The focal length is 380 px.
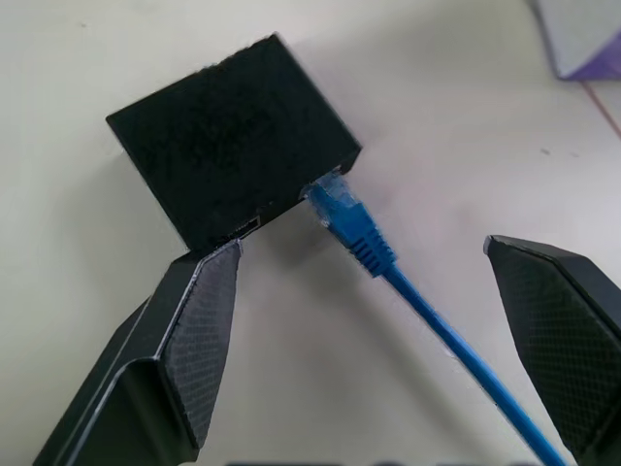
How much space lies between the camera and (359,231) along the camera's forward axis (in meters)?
0.099

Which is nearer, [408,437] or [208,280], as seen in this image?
[208,280]

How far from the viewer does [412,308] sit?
10.4cm

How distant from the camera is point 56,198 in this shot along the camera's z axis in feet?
0.367

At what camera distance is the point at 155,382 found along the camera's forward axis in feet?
0.193

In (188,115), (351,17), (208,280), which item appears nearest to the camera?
(208,280)

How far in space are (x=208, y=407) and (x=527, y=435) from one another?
0.259 ft

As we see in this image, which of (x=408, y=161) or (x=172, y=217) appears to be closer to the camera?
(x=172, y=217)

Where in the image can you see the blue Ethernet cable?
[417,302]

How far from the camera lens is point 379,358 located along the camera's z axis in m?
0.110

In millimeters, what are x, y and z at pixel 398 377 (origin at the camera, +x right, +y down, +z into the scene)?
(27, 42, 109)

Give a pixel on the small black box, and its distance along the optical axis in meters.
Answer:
[234, 136], 0.105 meters

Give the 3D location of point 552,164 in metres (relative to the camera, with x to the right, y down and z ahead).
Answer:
(0.092, -0.025, 0.142)

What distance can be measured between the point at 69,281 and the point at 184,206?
1.66 inches

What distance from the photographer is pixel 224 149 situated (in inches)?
4.07

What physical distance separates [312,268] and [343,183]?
27 mm

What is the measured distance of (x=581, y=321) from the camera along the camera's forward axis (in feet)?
0.208

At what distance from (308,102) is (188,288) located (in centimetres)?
6.7

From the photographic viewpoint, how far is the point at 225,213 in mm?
98
